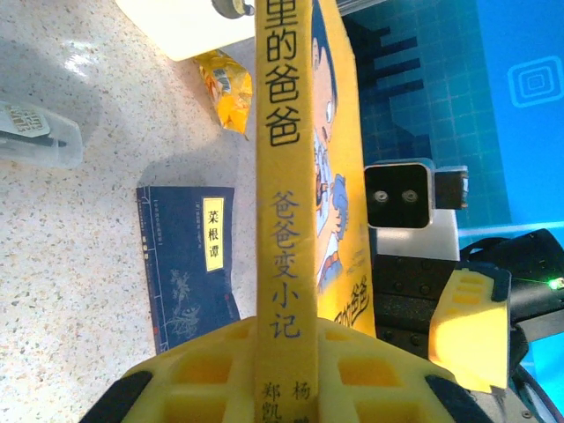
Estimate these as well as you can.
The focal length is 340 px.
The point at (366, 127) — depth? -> around 70.1cm
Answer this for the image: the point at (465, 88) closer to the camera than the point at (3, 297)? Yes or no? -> no
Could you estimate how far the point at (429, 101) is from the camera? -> around 65.1cm
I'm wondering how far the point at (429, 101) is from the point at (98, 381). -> around 67.0cm
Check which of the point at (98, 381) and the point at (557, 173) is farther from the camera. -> the point at (557, 173)
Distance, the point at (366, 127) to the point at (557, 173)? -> around 33.4cm
